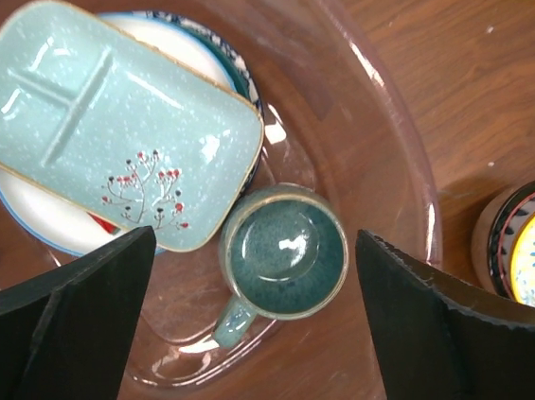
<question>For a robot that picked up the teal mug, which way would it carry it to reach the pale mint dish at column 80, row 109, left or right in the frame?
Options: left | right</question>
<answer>left</answer>
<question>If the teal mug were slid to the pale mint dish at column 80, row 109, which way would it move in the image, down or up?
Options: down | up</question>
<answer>up</answer>
